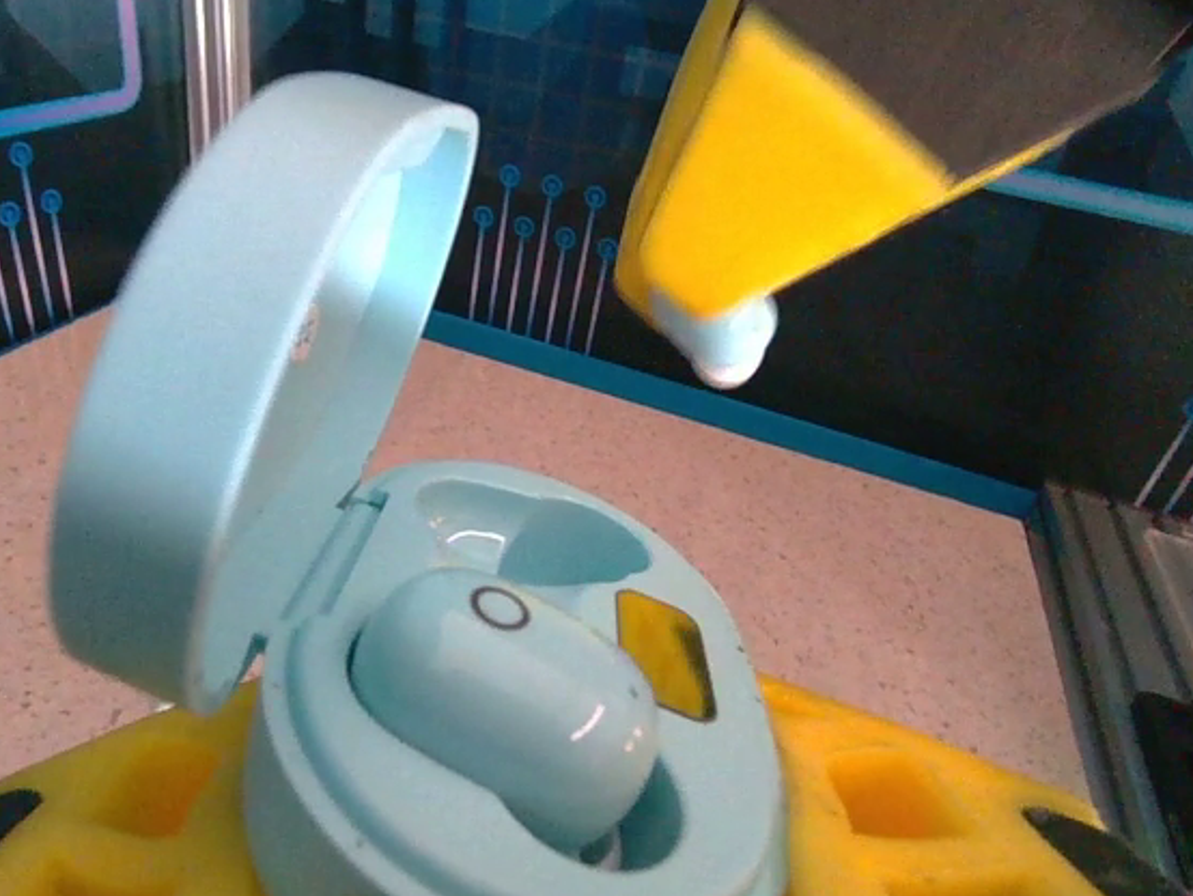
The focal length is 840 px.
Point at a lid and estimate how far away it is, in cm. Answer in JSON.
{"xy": [237, 367], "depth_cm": 4.6}
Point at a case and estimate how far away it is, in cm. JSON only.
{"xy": [720, 819], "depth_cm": 5.4}
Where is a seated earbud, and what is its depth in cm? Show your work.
Position in the image: (504, 698)
Edges: (382, 603), (642, 787)
Apparent span = √((642 - 382)² + (787 - 603)²) = 319 px
Real span ≈ 2.0 cm
Distance = focal length · real span / apparent span = 840 · 2.0 / 319 = 5.3 cm
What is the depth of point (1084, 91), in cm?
10.5
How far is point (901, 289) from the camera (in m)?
0.600
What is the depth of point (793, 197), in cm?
11.0
